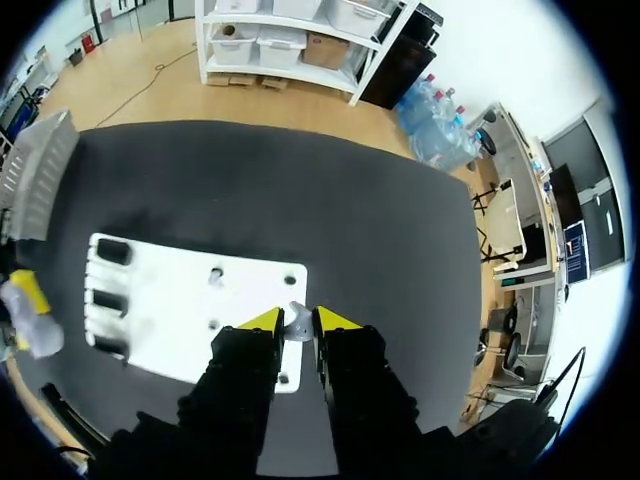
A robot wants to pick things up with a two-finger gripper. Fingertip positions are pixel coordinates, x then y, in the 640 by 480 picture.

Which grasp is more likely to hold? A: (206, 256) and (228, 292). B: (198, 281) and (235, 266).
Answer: B

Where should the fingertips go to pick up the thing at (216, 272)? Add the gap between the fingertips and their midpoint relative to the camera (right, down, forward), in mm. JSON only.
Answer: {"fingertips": [[204, 276], [228, 270]], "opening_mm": 28, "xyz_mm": [-96, 43, 208]}

